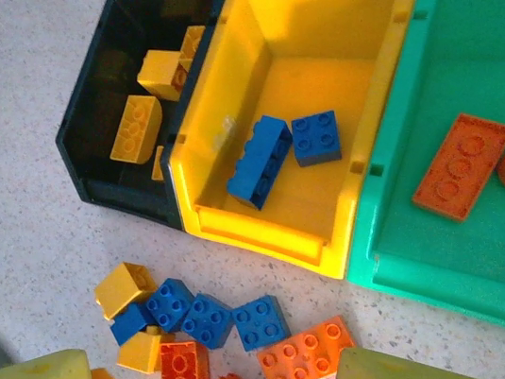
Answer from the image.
Query: In the camera view, which horizontal direction from the yellow bin at (x=281, y=232) is the gripper in?
(A) left
(B) right
Result: A
Query: Which vertical direction in the frame gets the black bin at (x=92, y=161) over to the yellow bin at (x=281, y=232)?
(A) up
(B) down
Result: B
Query: For the green bin at (x=395, y=246) to reach the black bin at (x=92, y=161), which vertical direction in the image does it need to move?
(A) up
(B) down
Result: A
Query: If the goal is alignment with the green bin at (x=395, y=246), is the correct sideways move for the gripper right or left?
(A) left
(B) right
Result: B
